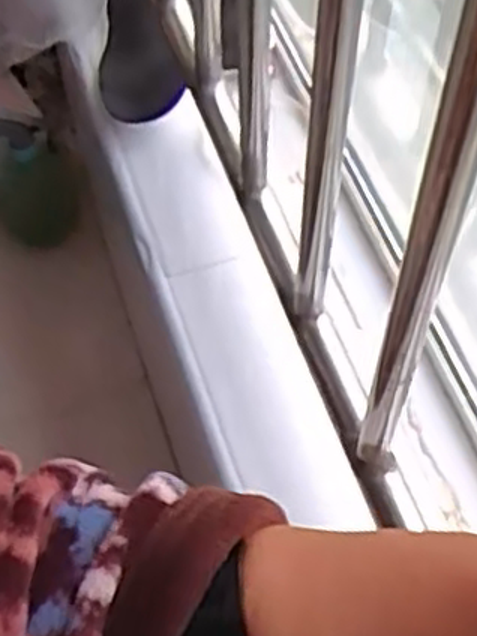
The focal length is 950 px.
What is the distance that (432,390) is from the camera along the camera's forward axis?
743 millimetres

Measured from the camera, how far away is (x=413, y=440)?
73.1cm

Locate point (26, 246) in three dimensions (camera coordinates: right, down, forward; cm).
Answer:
(-27.6, -9.2, 123.0)

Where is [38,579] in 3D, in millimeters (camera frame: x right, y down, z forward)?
(-71, 92, 334)

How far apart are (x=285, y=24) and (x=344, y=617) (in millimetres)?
728

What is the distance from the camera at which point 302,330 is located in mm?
688

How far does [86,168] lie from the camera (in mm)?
1173

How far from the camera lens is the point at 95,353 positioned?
1225mm

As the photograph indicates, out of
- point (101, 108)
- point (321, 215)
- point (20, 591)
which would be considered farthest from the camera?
point (101, 108)

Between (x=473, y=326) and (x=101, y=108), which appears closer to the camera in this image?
(x=473, y=326)

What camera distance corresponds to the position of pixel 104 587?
32.1cm

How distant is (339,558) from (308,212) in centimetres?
31.5

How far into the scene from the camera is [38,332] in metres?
1.25

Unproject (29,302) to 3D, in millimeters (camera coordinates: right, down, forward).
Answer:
(-276, -20, 1251)

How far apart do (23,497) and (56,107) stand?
36.80 inches

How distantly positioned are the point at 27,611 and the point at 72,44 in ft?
2.40

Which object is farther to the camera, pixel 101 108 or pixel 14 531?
pixel 101 108

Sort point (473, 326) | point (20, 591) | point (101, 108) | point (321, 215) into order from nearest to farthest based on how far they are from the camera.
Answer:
point (20, 591) < point (321, 215) < point (473, 326) < point (101, 108)

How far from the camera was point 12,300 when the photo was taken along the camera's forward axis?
4.126 ft

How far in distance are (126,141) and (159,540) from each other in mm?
599

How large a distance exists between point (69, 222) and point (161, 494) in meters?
0.90

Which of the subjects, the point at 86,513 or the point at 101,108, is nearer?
the point at 86,513

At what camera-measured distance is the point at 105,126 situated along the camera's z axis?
2.927ft
